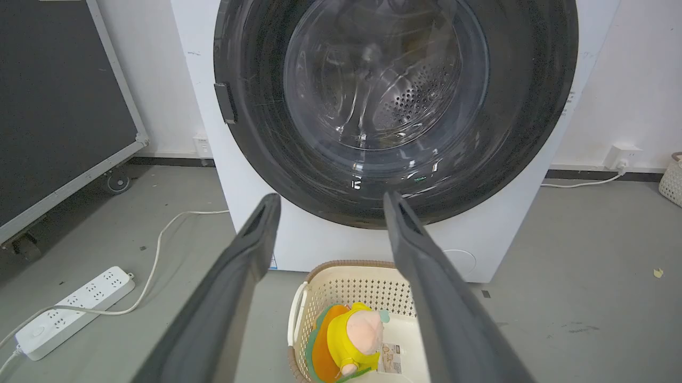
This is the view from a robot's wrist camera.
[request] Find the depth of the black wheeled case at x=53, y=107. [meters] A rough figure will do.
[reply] 0.73 meters
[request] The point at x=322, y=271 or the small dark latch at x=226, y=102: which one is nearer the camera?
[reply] the small dark latch at x=226, y=102
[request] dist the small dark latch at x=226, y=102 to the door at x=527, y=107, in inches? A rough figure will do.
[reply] 17 inches
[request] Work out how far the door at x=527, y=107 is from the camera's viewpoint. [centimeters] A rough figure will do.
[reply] 34 centimeters
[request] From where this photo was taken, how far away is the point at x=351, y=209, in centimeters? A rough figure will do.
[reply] 47 centimeters
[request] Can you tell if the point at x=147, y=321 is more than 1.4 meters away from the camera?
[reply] no
